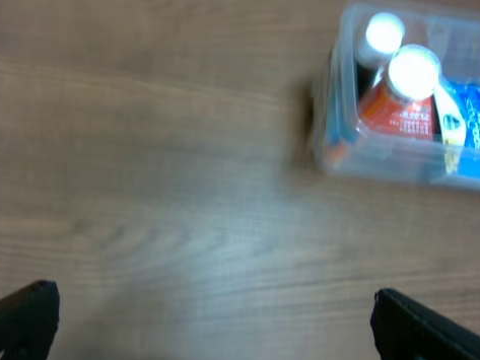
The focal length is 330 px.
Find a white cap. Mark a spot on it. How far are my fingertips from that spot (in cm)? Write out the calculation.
Where the fingertips would meet: at (211, 299), depth ≈ 9.5 cm
White cap: at (414, 65), depth ≈ 21.9 cm
Ahead = object depth - fingertip depth = 21.9 - 9.5 = 12.4 cm
Right of the fingertips ≈ 13.5 cm
Down from the fingertips ≈ -11.3 cm
Straight-line distance = sqrt(ahead^2 + right^2 + down^2) = sqrt(12.4^2 + 13.5^2 + (-11.3)^2) = 21.5 cm
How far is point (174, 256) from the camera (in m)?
0.297
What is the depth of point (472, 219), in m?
0.343
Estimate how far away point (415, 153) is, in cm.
27.1
